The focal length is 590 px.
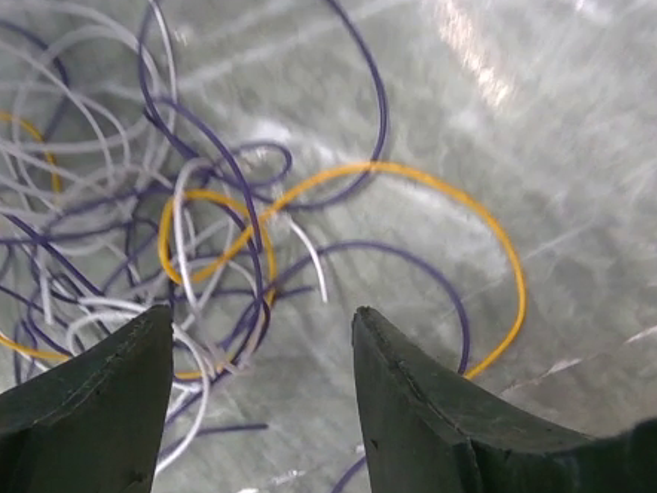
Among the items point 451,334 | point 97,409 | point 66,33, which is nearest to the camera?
point 97,409

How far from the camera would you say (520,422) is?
0.08 m

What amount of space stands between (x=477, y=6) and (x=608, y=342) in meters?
0.11

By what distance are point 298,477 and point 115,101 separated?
0.514ft

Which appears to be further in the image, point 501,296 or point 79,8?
point 79,8

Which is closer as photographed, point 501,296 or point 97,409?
point 97,409

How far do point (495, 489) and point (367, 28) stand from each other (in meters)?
0.16

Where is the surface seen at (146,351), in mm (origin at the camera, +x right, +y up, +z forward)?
(-37, -21, 115)

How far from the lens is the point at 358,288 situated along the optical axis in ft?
0.66

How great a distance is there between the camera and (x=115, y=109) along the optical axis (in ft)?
0.71

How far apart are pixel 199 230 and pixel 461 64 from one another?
0.347 feet

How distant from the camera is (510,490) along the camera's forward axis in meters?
0.05

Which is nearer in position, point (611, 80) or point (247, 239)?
point (611, 80)

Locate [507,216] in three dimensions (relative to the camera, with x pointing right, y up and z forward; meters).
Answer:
(0.055, 0.009, 0.185)

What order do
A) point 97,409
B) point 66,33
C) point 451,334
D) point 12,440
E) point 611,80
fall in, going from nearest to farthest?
1. point 12,440
2. point 97,409
3. point 611,80
4. point 451,334
5. point 66,33

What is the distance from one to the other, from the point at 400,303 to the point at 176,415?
10.0 cm

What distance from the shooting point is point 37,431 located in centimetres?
6.9

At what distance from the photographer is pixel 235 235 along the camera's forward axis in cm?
21.0

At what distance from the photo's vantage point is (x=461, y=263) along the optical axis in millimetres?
191

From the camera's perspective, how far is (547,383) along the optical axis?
0.19 meters

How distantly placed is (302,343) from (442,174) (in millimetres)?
76

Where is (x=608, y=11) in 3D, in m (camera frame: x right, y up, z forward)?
(0.079, 0.067, 0.171)

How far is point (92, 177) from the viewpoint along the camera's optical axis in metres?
0.22
